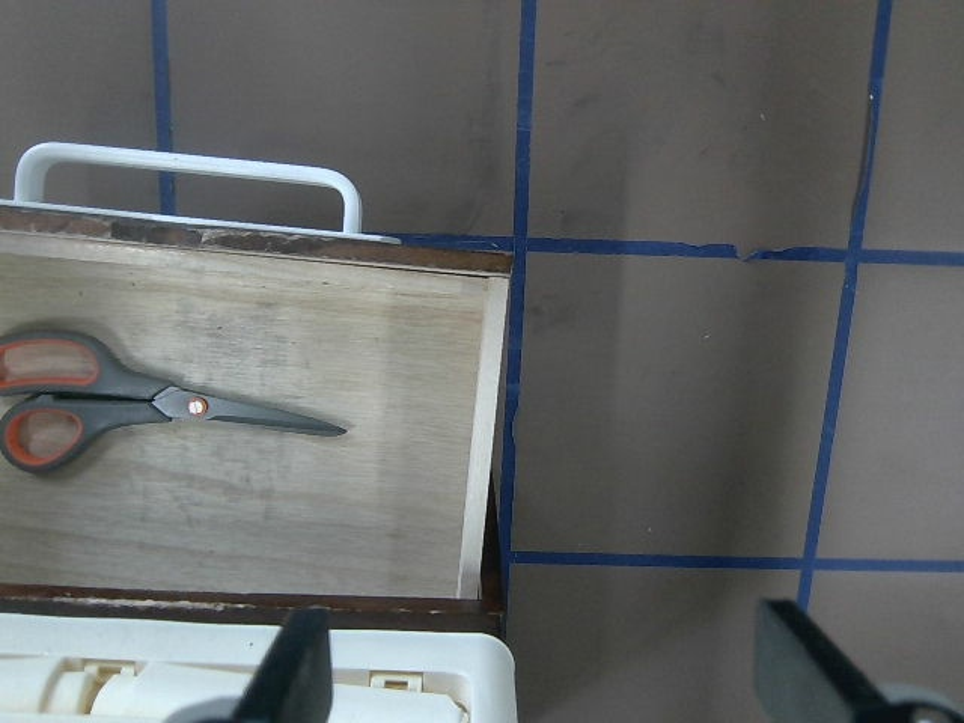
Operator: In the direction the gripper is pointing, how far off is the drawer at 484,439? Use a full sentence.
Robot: The remaining forward travel before the fingers are even with the drawer at 484,439 is 21.2cm.
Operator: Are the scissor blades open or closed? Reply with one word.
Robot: Closed
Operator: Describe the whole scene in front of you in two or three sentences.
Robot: A pulled-out wooden drawer with a white handle holds a pair of grey and orange-red scissors. To its right is a brownish-grey surface marked into a grid with blue lines, and part of a white plastic object shows at the bottom left. Two dark, blurry gripper fingers reach in from the bottom edge.
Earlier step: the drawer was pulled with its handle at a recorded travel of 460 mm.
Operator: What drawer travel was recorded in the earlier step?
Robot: 460 mm
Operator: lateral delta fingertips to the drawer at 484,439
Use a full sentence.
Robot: The sideways correction needed to align the end effector with the drawer at 484,439 is 1.3cm left.
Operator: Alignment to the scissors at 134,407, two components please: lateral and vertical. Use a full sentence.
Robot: The planar move that aligns the end effector with the scissors at 134,407 is 19.8cm left and 1.5cm up.
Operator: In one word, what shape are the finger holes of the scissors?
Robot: Oval
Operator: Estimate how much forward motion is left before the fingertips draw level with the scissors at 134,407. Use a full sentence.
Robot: Looking down the gripper's axis, the fingertips are behind the scissors at 134,407 by 21.1cm.
